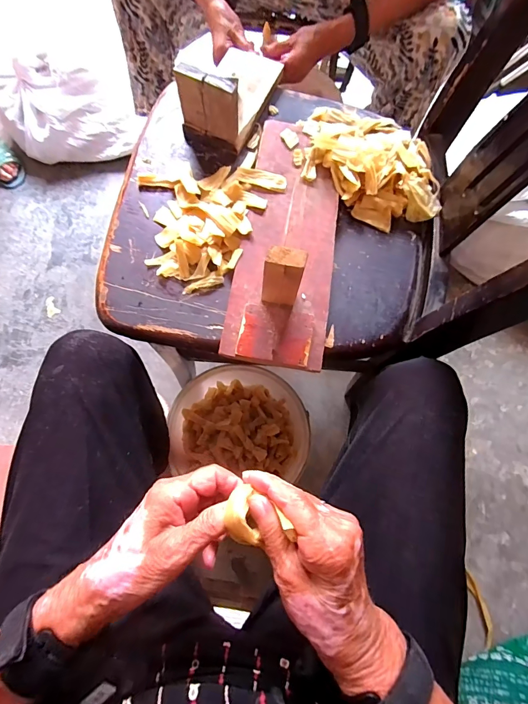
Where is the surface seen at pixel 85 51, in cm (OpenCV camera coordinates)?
(-68.3, -114.9, 142.3)

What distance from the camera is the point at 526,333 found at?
901 mm

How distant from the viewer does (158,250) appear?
476mm

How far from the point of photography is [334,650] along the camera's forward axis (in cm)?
23.6

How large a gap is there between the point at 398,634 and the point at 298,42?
30.46 inches

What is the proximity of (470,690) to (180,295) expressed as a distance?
30.32 inches

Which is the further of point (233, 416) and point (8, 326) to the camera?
point (8, 326)

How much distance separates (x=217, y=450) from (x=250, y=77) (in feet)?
1.907

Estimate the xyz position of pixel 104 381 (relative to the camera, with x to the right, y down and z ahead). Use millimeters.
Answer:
(-165, 30, 385)

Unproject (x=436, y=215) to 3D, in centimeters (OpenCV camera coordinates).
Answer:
(22.6, -17.9, 48.7)

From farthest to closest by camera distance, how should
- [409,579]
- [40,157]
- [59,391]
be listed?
[40,157]
[59,391]
[409,579]

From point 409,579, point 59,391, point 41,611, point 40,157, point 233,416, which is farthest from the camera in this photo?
point 40,157

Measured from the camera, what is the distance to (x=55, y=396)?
1.204 ft

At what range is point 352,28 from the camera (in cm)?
60.1

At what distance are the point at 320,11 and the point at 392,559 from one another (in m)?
0.938

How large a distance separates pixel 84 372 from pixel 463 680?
0.783m

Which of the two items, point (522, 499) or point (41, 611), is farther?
point (522, 499)

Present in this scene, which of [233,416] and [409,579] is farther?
[233,416]

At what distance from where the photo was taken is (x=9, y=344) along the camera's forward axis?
33.66 inches

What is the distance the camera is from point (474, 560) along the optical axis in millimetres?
770

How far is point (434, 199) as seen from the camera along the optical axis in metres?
0.488

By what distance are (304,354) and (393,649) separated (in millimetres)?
261

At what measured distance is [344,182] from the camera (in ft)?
1.589
